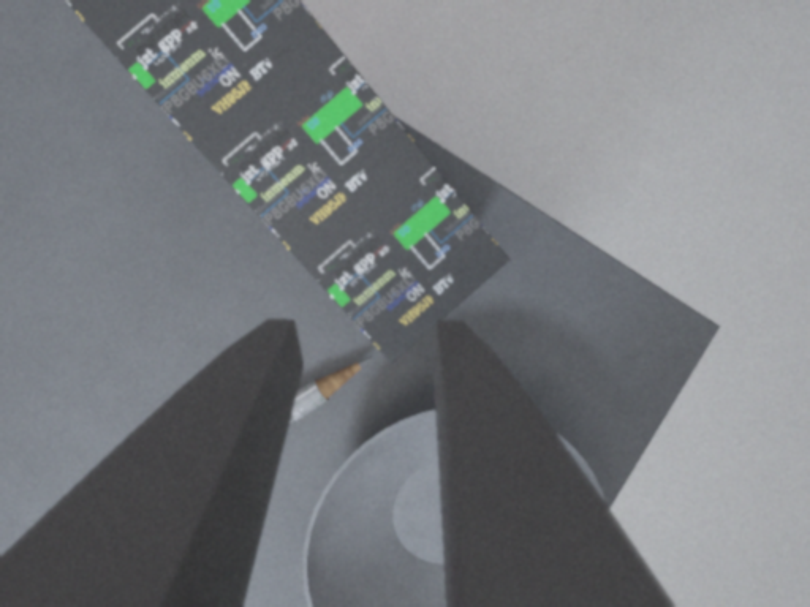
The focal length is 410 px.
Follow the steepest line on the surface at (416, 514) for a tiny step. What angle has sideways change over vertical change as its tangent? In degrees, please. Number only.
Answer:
90
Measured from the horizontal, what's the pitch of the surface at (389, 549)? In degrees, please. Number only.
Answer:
34
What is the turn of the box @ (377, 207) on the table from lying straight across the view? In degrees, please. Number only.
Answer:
49
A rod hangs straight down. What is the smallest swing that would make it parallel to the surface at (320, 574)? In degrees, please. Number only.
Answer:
39
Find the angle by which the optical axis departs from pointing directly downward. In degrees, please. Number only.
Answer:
8
